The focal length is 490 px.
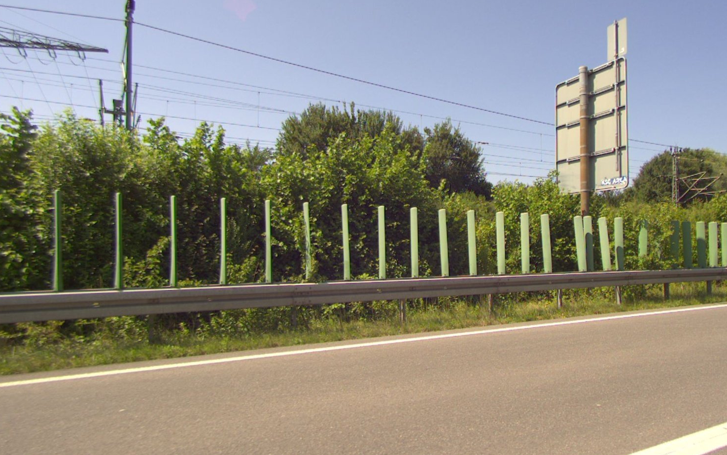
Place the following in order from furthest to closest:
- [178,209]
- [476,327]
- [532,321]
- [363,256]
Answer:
[363,256] > [178,209] > [532,321] > [476,327]

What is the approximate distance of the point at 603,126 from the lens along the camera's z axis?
12570mm

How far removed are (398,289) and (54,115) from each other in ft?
21.4

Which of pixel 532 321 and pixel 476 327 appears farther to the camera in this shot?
pixel 532 321

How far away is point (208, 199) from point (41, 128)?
10.2 feet

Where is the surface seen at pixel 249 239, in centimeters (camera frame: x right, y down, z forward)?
(-234, 24, 1011)

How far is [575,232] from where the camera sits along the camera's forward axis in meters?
10.7

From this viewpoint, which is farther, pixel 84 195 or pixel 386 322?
pixel 84 195

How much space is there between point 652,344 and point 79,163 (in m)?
9.51

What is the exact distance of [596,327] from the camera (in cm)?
763

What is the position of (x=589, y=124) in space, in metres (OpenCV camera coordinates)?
(6.16, -2.71, 13.00)

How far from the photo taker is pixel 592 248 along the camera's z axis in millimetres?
13064

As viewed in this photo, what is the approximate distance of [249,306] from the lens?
24.8 feet

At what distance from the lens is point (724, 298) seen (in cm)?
1136

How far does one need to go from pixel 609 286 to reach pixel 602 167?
306 cm

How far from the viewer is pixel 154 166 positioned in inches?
380

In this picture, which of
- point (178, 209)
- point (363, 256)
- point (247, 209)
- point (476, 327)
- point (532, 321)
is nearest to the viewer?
point (476, 327)

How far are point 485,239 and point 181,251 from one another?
29.8 feet

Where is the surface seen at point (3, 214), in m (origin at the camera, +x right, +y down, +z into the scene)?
(-5.83, -0.20, 8.15)

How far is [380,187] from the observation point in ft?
37.6

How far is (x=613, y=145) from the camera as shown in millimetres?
12202

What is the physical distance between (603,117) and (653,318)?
19.8 ft
